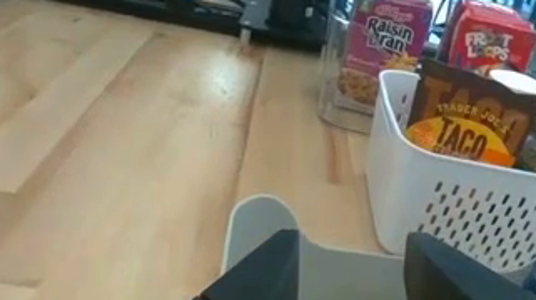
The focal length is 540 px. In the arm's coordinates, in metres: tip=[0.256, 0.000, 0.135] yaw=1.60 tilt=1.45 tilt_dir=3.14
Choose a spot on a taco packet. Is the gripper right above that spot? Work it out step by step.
Taco packet: pixel (471, 120)
Spot straight below the gripper: below the image
Offset right in the image ≈ 0.109 m
Offset up in the image ≈ 0.239 m
Image right, in the arm's axes = (cos(yaw), sin(yaw)) = (cos(1.60), sin(1.60)) = (-0.029, 1.000)
Image up, in the arm's axes = (-sin(yaw), cos(yaw)) = (-1.000, -0.029)
Move = offset right * image right + offset up * image up = 0.109 * (-0.029, 1.000) + 0.239 * (-1.000, -0.029) = (-0.242, 0.102) m
New position = tip + move = (0.256, 0.000) + (-0.242, 0.102) = (0.014, 0.102) m
Distance to move = sqrt((-0.242)^2 + 0.102^2) = 0.263 m
Lined up (within 0.02 m)? 0.263 >= 0.02, so no
